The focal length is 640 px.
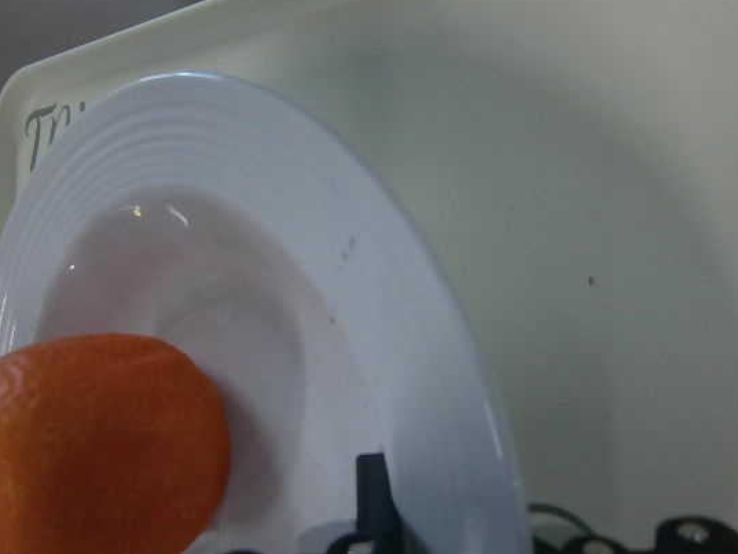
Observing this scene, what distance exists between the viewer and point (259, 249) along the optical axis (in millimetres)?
153

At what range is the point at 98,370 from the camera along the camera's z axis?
160 mm

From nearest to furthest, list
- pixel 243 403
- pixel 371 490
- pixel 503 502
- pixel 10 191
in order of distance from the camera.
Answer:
pixel 503 502 → pixel 371 490 → pixel 243 403 → pixel 10 191

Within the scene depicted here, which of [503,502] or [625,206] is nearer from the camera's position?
[503,502]

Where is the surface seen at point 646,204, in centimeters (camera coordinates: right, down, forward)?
(6.6, -1.7, 15.3)

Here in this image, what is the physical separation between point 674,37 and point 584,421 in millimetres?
94

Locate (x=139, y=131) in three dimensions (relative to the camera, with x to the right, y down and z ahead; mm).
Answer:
(-59, -37, 162)

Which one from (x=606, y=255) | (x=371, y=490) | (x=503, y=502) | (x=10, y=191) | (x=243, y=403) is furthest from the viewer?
(x=10, y=191)

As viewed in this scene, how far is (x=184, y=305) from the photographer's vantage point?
7.43 inches

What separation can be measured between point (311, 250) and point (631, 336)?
80 mm

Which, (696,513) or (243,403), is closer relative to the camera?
(696,513)

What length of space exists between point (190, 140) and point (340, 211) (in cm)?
4.6

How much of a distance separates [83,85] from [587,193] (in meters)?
0.231

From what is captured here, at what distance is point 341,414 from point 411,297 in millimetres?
47

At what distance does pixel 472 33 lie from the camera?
178 mm

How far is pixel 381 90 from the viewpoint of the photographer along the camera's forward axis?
7.65 inches

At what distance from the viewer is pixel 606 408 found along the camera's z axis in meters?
0.157

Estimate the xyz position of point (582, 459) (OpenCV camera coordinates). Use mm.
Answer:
(53, 45, 161)

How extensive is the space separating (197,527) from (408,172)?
0.379 ft

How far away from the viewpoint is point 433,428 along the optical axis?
119 mm

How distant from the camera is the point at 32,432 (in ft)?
0.464

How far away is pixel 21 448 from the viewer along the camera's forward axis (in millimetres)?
139
